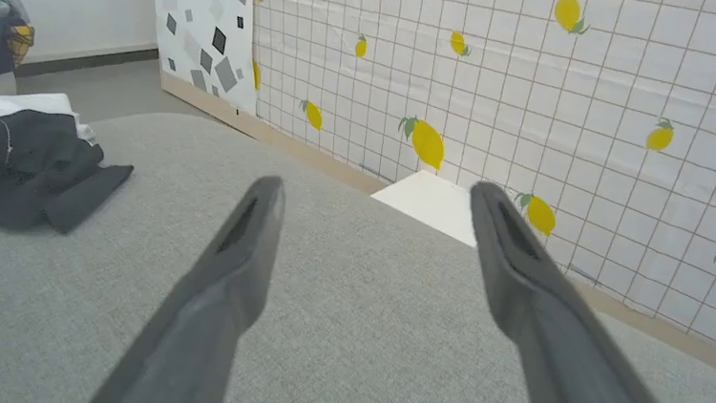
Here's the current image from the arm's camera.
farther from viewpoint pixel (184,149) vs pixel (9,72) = Pixel (9,72)
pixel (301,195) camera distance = 0.432 m
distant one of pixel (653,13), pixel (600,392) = Pixel (653,13)
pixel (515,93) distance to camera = 0.803 m
